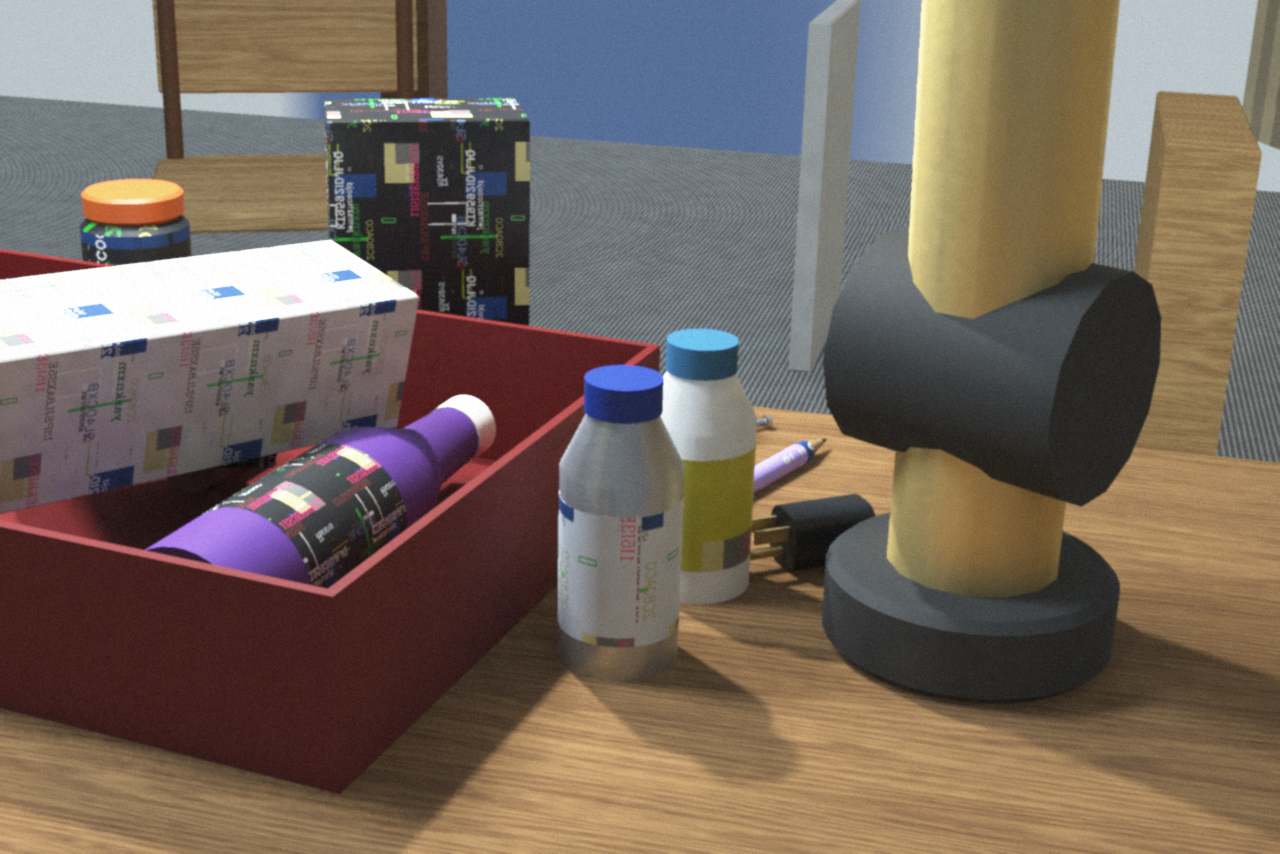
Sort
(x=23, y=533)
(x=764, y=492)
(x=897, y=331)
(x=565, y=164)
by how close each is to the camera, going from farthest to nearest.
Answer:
(x=565, y=164)
(x=764, y=492)
(x=897, y=331)
(x=23, y=533)

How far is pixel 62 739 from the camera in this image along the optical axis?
63.4cm

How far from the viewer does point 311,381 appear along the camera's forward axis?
756mm

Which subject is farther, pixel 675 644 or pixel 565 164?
pixel 565 164

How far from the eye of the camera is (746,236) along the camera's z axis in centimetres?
439.3

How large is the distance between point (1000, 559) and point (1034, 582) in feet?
0.07

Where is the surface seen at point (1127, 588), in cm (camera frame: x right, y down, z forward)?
(21.4, 7.1, 77.7)

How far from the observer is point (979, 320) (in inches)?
25.38

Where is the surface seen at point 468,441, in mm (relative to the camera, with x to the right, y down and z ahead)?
(-80, 7, 822)

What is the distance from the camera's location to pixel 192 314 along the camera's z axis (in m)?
0.71

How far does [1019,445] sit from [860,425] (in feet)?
0.24

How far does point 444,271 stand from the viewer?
35.75 inches

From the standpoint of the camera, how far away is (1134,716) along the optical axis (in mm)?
670

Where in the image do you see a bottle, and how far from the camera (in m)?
[711,461], 0.728 m

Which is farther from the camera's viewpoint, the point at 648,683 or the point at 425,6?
the point at 425,6

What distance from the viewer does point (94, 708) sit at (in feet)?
2.08

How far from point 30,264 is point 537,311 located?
2786mm

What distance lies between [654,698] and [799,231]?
2.70 m
